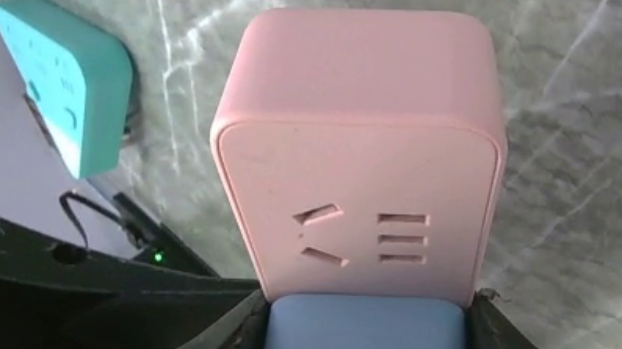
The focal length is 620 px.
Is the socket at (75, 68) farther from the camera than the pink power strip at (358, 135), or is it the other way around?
Probably the socket.
